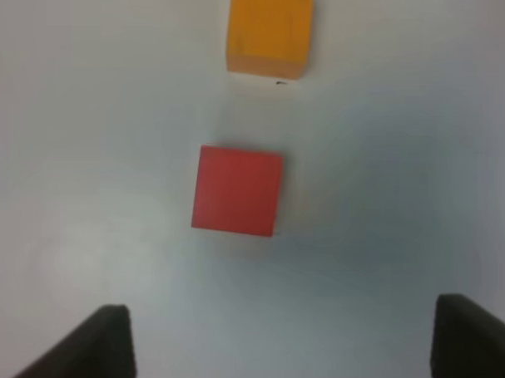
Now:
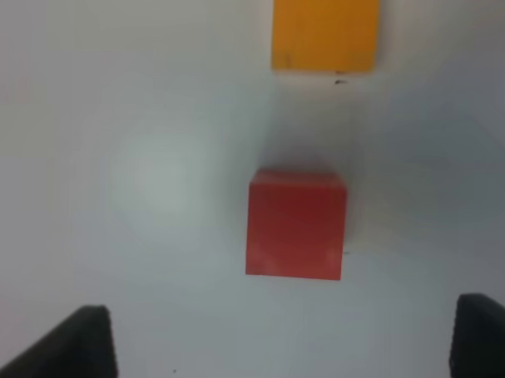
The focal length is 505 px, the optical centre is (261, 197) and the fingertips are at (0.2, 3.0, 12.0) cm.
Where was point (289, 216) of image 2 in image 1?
[232, 177]
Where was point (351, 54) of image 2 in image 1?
[289, 49]
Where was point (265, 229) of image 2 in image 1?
[211, 187]
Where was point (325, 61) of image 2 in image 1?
[270, 53]
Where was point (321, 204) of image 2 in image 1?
[260, 169]
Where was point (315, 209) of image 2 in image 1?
[255, 173]
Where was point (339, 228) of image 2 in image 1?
[274, 191]
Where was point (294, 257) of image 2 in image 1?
[235, 213]
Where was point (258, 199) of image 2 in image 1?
[207, 160]
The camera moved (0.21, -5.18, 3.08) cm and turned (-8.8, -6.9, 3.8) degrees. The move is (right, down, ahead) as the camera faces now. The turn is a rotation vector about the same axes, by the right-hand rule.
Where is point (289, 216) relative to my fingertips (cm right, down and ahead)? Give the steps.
In image 1: (232, 177)
Lens distortion: small
With the camera's turn undone = (232, 177) rotated by (8.8, 6.9, -3.8) degrees = (289, 98)
Parallax in y = 98 - 216 = -118 px
Pixels from centre = 98 - 197 = -99 px
Depth = (focal length * move down - pixels from centre * move ahead) / parallax = (505 * (-5.18) - (-99) * 3.08) / (-118) = (-2615.9 - (-304.92)) / (-118) = -2310.98 / (-118) = 19.6 cm
Right of the camera = (x - centre x) * depth / focal length = (289 - 261) * 19.6 / 505 = 1.1 cm
Down from the camera = (y - centre y) * depth / focal length = (216 - 197) * 19.6 / 505 = 0.7 cm
From the fingertips = (right, down, depth) - fingertips = (1.1, 0.7, 19.6) - (0.2, 3.0, 12.0) = (0.9, -2.3, 7.6) cm
Between the fingers? no
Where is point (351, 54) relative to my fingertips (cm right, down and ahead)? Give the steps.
In image 1: (289, 49)
Lens distortion: small
With the camera's turn undone = (289, 49) rotated by (8.8, 6.9, -3.8) degrees = (341, -46)
Parallax in y = -46 - 54 = -100 px
Pixels from centre = -46 - 197 = -243 px
Depth = (focal length * move down - pixels from centre * move ahead) / parallax = (505 * (-5.18) - (-243) * 3.08) / (-100) = (-2615.9 - (-748.44)) / (-100) = -1867.46 / (-100) = 18.7 cm
Right of the camera = (x - centre x) * depth / focal length = (351 - 261) * 18.7 / 505 = 3.3 cm
Down from the camera = (y - centre y) * depth / focal length = (54 - 197) * 18.7 / 505 = -5.3 cm
From the fingertips = (right, down, depth) - fingertips = (3.3, -5.3, 18.7) - (0.2, 3.0, 12.0) = (3.1, -8.3, 6.7) cm
Between the fingers? no
